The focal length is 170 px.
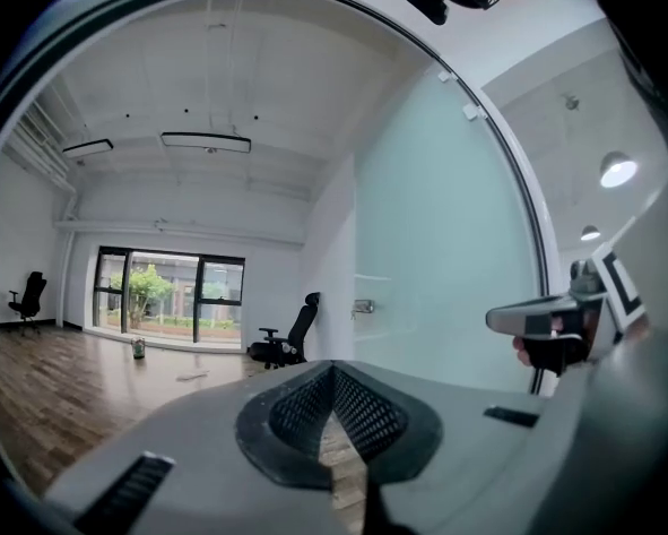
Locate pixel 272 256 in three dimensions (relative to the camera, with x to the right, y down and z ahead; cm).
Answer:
(-115.8, -22.0, 312.6)

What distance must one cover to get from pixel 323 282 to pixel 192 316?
2.75 m

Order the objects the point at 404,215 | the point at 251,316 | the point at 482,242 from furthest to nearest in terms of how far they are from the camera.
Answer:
the point at 251,316 > the point at 404,215 > the point at 482,242

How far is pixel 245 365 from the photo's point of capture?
217.6 centimetres

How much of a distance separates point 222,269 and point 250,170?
197.7 cm

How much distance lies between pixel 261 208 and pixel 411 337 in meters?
3.32

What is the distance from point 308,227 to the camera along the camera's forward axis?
2871mm

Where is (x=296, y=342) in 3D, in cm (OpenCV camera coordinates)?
(-42.6, 85.5, 182.2)

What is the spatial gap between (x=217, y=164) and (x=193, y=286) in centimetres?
233.5

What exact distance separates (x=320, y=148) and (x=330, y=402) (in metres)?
3.14

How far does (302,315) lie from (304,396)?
213.6 centimetres

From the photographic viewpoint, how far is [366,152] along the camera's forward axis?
44.46 inches

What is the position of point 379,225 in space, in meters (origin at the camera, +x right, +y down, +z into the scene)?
(0.255, -0.237, 0.937)

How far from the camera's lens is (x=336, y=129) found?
7.150ft

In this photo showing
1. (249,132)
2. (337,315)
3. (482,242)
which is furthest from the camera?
(249,132)

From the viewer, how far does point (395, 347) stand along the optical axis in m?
0.73

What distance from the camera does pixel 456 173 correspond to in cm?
50.7

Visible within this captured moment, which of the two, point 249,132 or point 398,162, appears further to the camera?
point 249,132

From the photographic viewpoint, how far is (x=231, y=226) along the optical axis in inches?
110.12

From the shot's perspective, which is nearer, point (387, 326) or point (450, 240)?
point (450, 240)

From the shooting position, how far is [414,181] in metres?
0.71

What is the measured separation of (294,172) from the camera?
2.96 m

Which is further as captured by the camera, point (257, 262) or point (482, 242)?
point (257, 262)
